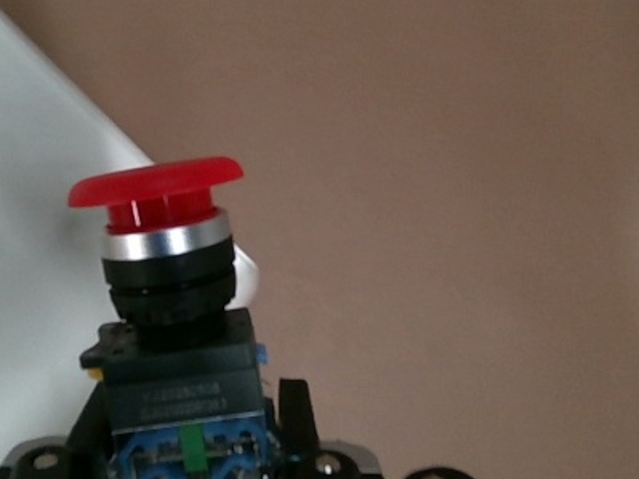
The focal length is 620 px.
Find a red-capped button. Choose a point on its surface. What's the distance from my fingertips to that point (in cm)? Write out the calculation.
Where the fingertips would meet: pixel (206, 415), depth ≈ 16.4 cm
Red-capped button: pixel (156, 196), depth ≈ 12.9 cm
Ahead = object depth - fingertip depth = 12.9 - 16.4 = -3.5 cm
Right of the fingertips ≈ -0.8 cm
Down from the fingertips ≈ -5.8 cm
Straight-line distance = √(ahead² + right² + down²) = √((-3.5)² + (-0.8)² + (-5.8)²) = 6.8 cm
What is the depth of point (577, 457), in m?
0.467
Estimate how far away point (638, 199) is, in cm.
48.1
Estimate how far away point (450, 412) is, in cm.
45.5
